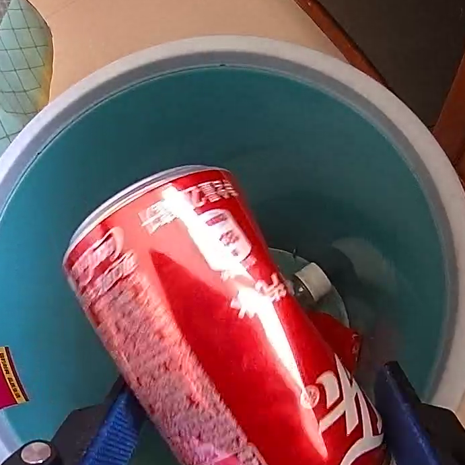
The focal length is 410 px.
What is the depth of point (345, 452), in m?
0.089
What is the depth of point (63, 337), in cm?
22.4
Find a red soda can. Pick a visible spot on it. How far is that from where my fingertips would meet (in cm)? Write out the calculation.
Where the fingertips would meet: at (265, 381), depth ≈ 12.9 cm
Red soda can: at (262, 414), depth ≈ 8.6 cm
Ahead = object depth - fingertip depth = 8.6 - 12.9 = -4.3 cm
Right of the fingertips ≈ -0.1 cm
Down from the fingertips ≈ -0.4 cm
Distance = sqrt(ahead^2 + right^2 + down^2) = sqrt((-4.3)^2 + (-0.1)^2 + (-0.4)^2) = 4.3 cm
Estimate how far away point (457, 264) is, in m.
0.135
